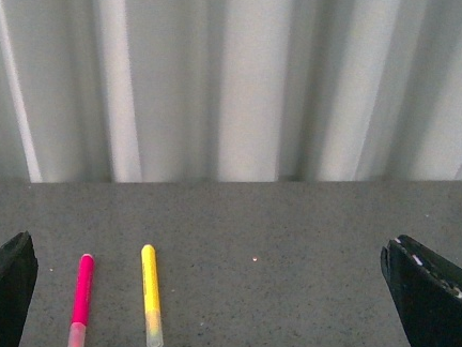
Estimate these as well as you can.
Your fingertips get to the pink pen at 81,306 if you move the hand 9.7 centimeters left, 28.3 centimeters down and 21.9 centimeters forward.
